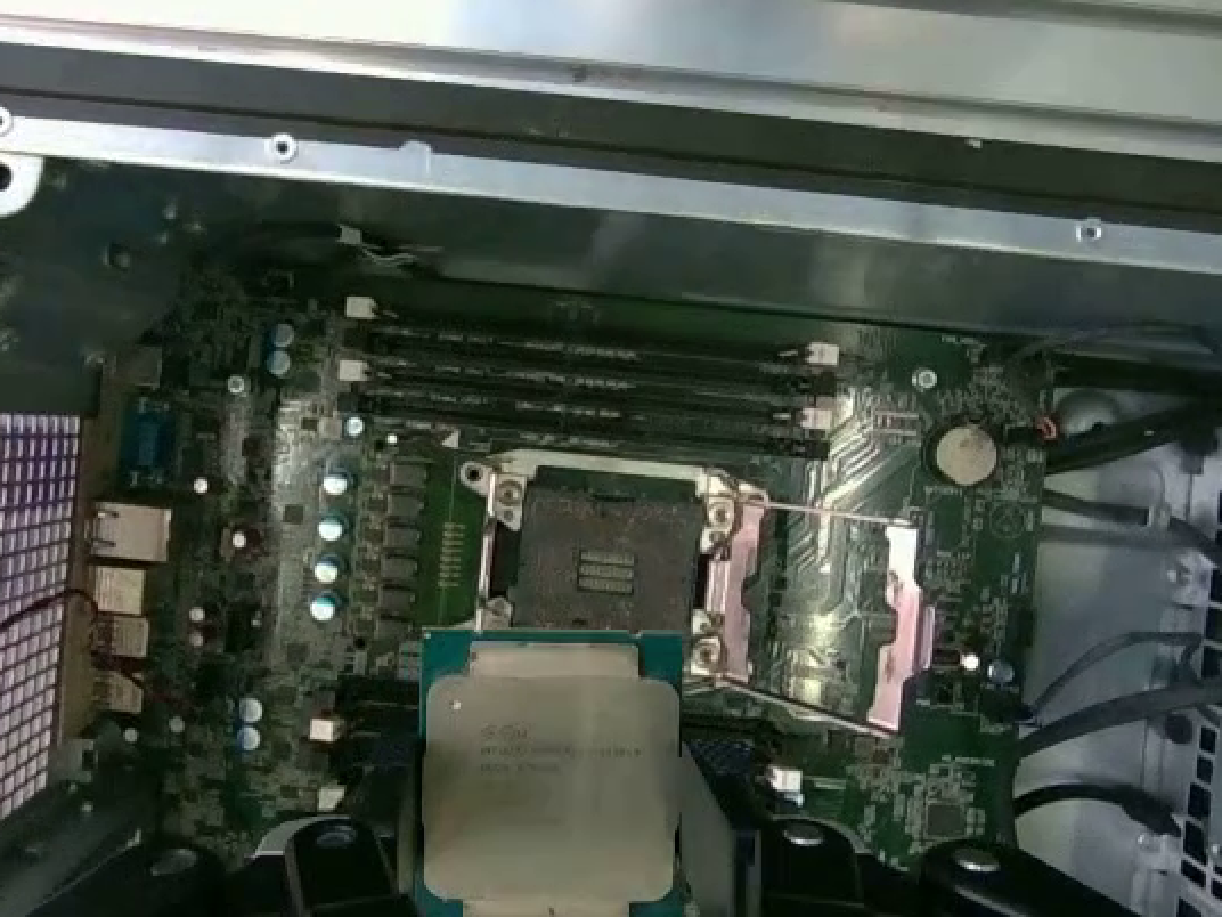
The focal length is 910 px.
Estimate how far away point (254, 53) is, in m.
0.16
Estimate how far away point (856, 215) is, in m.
0.15
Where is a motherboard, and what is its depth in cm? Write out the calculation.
Pixel: (390, 457)
Edges: (161, 562), (1032, 581)
Size in the image = sqrt((1032 - 161)**2 + (581 - 562)**2) = 871 px
Actual size ~ 29.0 cm
Depth = focal length * actual size / size in the image = 910 * 29.0 / 871 = 30.3 cm
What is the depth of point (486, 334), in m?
0.30
